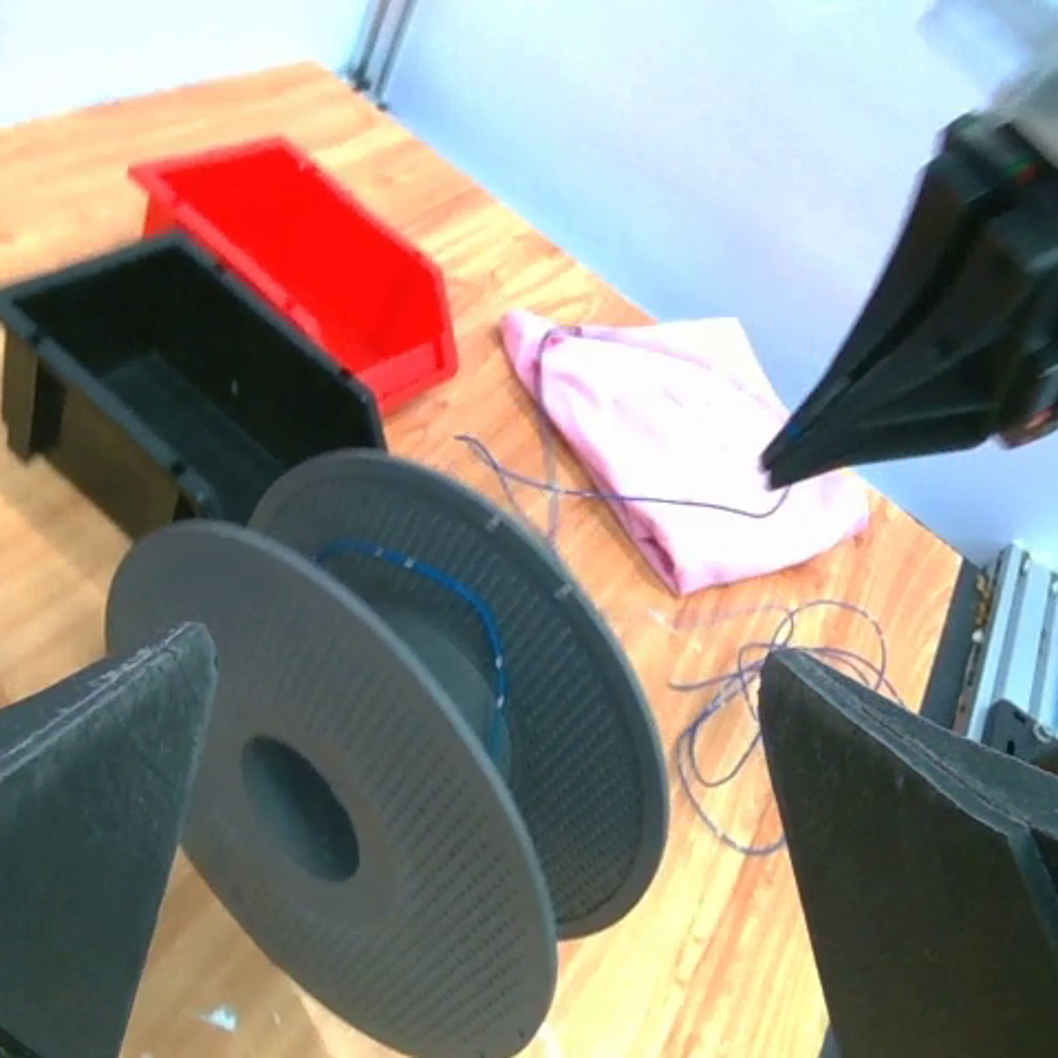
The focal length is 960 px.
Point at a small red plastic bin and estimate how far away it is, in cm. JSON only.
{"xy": [247, 197], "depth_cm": 59.8}
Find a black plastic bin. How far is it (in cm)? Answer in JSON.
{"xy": [177, 395], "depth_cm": 52.9}
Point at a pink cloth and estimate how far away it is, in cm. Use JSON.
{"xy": [655, 395], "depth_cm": 68.2}
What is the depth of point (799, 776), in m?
0.129
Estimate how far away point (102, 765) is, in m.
0.110
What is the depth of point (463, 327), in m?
0.684
